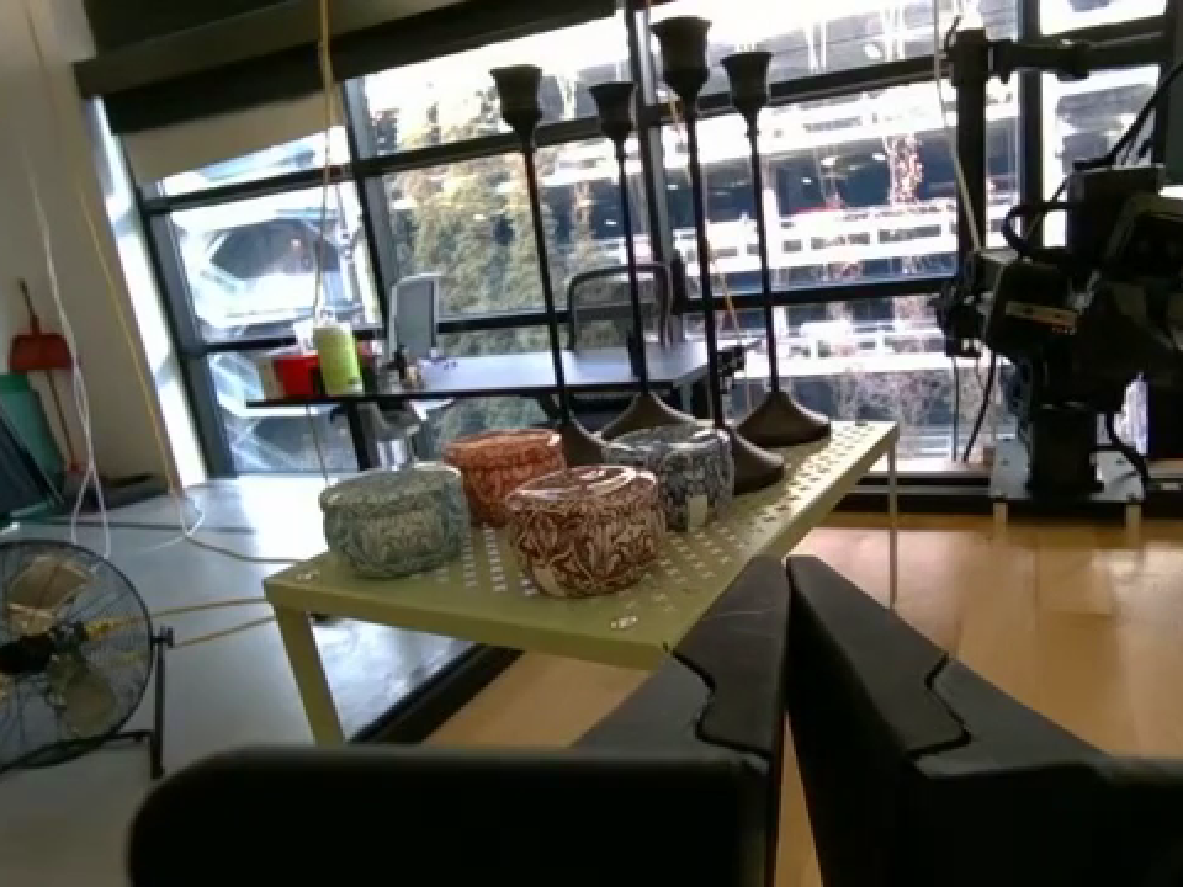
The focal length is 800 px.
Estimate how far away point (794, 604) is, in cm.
9.0
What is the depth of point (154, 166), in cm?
385.9
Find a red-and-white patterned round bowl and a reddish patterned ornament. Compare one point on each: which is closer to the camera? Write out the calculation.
Red-and-white patterned round bowl: at (585, 513), depth ~ 29.1 cm
Reddish patterned ornament: at (496, 457), depth ~ 38.8 cm
Comparison: 29.1 < 38.8
Answer: red-and-white patterned round bowl
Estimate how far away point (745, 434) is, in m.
0.51
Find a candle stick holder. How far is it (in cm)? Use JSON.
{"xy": [688, 48], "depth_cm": 38.3}
